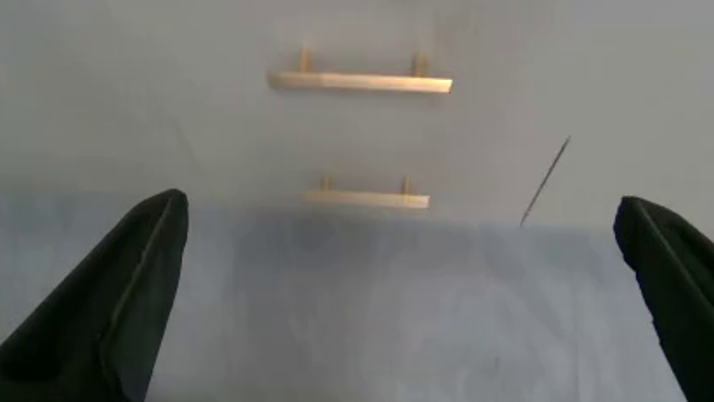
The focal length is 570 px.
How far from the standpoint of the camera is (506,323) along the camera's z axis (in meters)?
0.79

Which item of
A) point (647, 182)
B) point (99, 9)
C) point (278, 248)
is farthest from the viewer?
point (278, 248)

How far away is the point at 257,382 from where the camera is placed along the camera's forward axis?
0.77 meters

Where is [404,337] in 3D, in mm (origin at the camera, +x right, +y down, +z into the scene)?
(67, 190, 785)

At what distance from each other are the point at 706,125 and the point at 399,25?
29.2 cm

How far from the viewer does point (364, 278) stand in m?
0.82

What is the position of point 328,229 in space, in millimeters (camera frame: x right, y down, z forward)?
(-42, 43, 850)

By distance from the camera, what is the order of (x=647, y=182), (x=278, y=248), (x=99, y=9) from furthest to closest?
(x=278, y=248), (x=647, y=182), (x=99, y=9)

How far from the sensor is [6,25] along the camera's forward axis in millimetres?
453

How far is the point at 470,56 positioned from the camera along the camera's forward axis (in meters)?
0.44

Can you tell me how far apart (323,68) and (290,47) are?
32 millimetres

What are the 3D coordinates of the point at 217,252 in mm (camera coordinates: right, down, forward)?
(-210, 77, 857)

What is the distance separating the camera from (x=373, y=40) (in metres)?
0.43

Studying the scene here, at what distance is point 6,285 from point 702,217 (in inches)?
37.95

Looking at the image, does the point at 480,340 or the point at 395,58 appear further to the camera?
the point at 480,340

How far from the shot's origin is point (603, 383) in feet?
2.45

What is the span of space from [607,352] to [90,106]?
701mm

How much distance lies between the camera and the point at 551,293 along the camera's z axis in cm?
80.0

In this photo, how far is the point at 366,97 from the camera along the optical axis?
501mm

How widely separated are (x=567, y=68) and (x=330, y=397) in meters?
0.53

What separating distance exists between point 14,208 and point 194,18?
2.165 feet

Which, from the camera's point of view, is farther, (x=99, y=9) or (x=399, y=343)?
(x=399, y=343)
